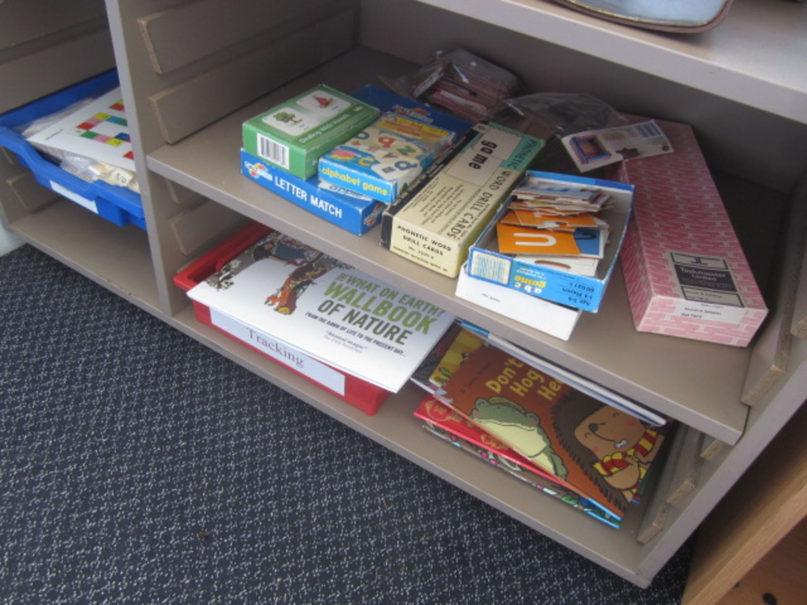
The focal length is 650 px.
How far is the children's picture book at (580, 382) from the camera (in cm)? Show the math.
Opposite edges: (470, 331), (665, 424)
Real size ≈ 23.4 cm
Size in pixels = √((665 - 470)² + (424 - 331)²) = 216 px
Distance from the camera = focal length · real size / size in pixels = 650 · 23.4 / 216 = 70.4 cm
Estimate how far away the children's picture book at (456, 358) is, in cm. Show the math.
Opposite edges: (475, 333), (429, 380)
Real size ≈ 8.6 cm
Size in pixels = √((475 - 429)² + (380 - 333)²) = 66 px
Distance from the camera = focal length · real size / size in pixels = 650 · 8.6 / 66 = 84.7 cm
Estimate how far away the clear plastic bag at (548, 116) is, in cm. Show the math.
Opposite edges: (486, 116), (628, 121)
Real size ≈ 19.3 cm
Size in pixels = √((628 - 486)² + (121 - 116)²) = 142 px
Distance from the camera = focal length · real size / size in pixels = 650 · 19.3 / 142 = 88.3 cm
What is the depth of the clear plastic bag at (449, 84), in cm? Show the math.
Opposite edges: (380, 77), (518, 86)
Real size ≈ 19.9 cm
Size in pixels = √((518 - 380)² + (86 - 77)²) = 138 px
Distance from the camera = focal length · real size / size in pixels = 650 · 19.9 / 138 = 93.7 cm
